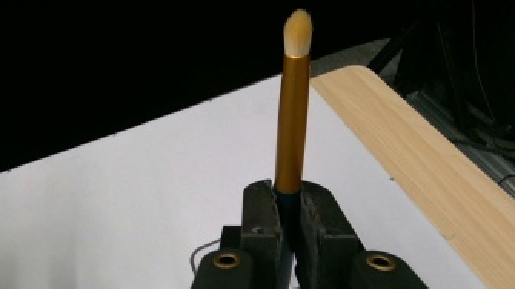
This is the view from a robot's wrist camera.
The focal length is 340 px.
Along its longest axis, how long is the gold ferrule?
3.5 cm.
